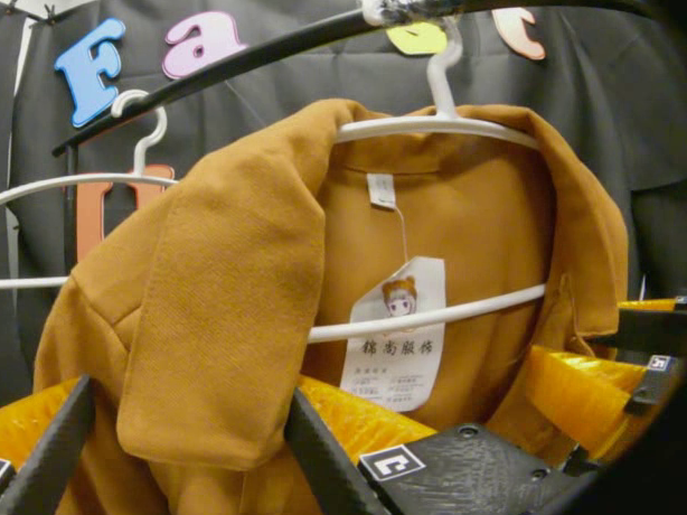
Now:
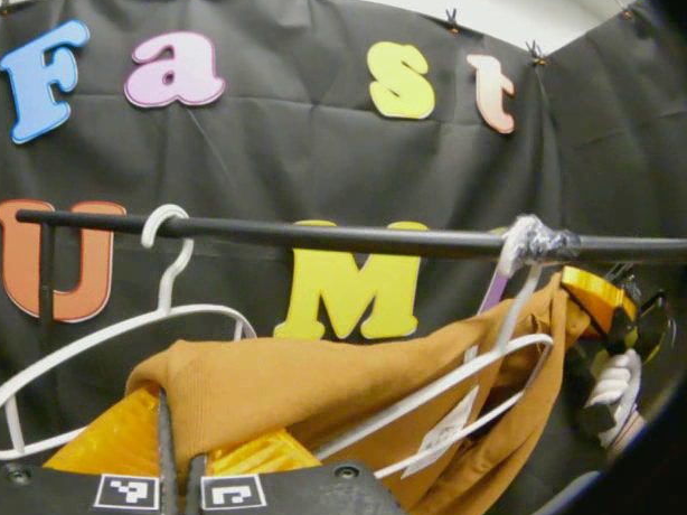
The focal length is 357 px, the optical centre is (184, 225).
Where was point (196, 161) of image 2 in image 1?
[233, 118]
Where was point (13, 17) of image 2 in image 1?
[61, 25]
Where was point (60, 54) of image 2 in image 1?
[104, 47]
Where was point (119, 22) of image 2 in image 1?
[149, 14]
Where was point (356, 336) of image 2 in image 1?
hidden
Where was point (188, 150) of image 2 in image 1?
[224, 109]
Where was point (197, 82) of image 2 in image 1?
[224, 51]
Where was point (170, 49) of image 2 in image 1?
[197, 28]
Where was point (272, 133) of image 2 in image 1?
[299, 84]
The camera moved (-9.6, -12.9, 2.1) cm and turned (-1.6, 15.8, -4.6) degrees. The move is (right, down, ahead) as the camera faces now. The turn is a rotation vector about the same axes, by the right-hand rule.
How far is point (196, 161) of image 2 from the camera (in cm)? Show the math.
In image 1: (233, 118)
Lens distortion: too large to triangulate
Depth ≈ 68.3 cm
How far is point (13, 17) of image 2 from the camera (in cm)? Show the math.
In image 1: (61, 25)
Lens distortion: too large to triangulate
Depth ≈ 75.5 cm
